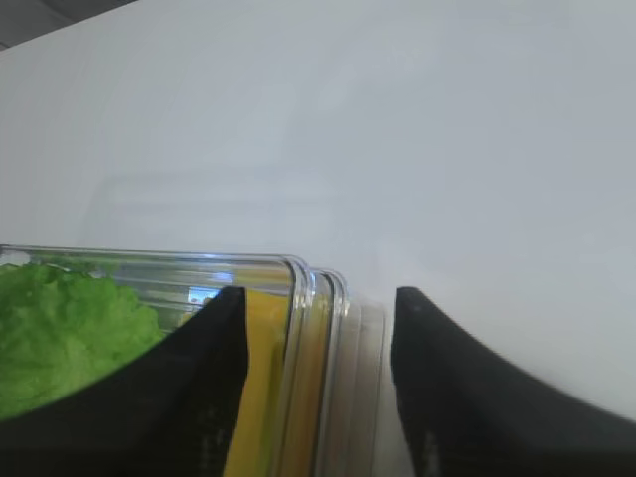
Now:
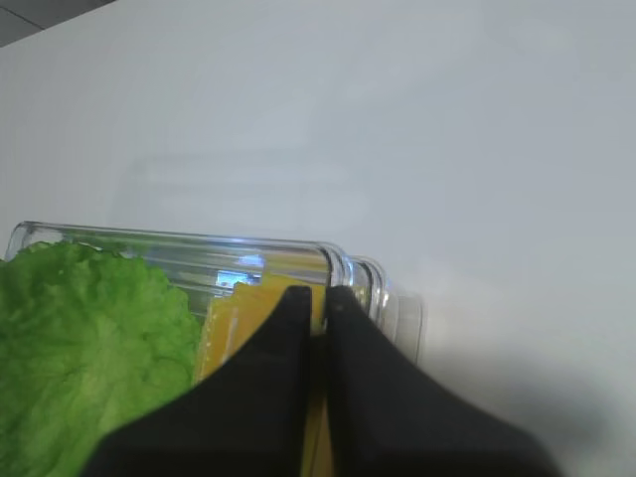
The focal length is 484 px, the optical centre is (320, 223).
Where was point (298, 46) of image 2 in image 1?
[262, 69]
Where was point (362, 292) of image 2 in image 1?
[325, 302]
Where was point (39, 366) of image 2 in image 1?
[8, 389]
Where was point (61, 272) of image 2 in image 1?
[29, 294]
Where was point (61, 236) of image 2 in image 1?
[29, 258]
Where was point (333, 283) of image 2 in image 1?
[296, 294]
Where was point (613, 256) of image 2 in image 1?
[554, 262]
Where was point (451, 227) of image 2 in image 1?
[409, 238]
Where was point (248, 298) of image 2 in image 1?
hidden
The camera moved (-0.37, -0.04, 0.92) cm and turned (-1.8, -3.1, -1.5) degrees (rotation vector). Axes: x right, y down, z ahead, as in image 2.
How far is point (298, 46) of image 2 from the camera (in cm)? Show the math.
In image 1: (262, 69)
Lens distortion: small
Corrected for the turn = (262, 69) rotated by (1.8, 3.1, 1.5) degrees = (292, 52)
Shift in x = 292 - 298 = -6 px, too small to triangulate
Depth by eye ~ 26.7 cm
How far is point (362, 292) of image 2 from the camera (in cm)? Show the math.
In image 1: (325, 302)
Lens distortion: small
Corrected for the turn = (325, 302) rotated by (1.8, 3.1, 1.5) degrees = (349, 287)
Shift in x = 349 - 362 = -13 px
Pixels from centre = 349 - 320 = 29 px
Depth = (focal length * move right - pixels from centre * move ahead) / shift = (484 * (-0.37) - 29 * 0.92) / (-13) = (-179.08 - 26.68) / (-13) = -205.76 / (-13) = 15.8 cm
